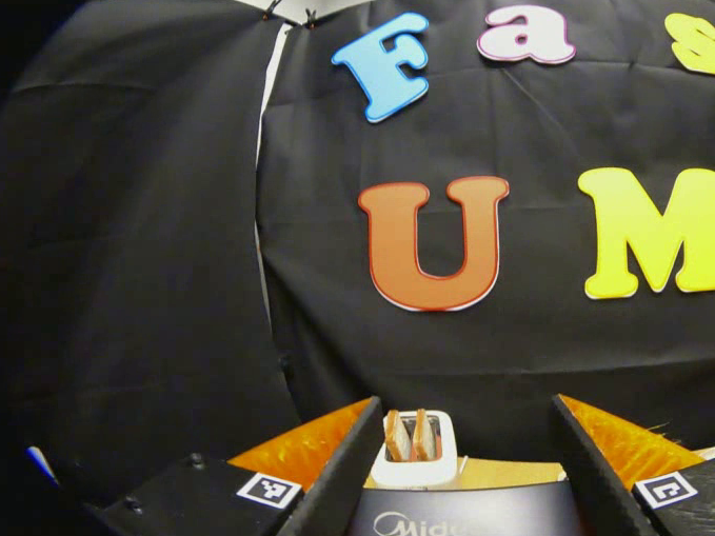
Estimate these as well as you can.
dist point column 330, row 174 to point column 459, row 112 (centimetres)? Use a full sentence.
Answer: The distance from point column 330, row 174 to point column 459, row 112 is 31.8 cm.
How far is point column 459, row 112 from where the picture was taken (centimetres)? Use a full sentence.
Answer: Looking through the camera, point column 459, row 112 is about 61.1 cm away.
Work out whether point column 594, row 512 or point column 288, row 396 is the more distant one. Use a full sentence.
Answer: Comparing point column 288, row 396 and point column 594, row 512, the more distant object is point column 288, row 396.
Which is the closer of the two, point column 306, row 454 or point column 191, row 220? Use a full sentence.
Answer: Point column 306, row 454 and point column 191, row 220 differ in depth, and the closer of them is point column 306, row 454.
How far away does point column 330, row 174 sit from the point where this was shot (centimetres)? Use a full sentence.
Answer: Measured from the camera, point column 330, row 174 is 73.0 cm away.
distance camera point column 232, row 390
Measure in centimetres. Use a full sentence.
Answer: The camera sees point column 232, row 390 at a depth of 68.4 cm.
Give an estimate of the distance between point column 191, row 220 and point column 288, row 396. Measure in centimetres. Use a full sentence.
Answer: From point column 191, row 220 to point column 288, row 396 it is 50.8 cm.
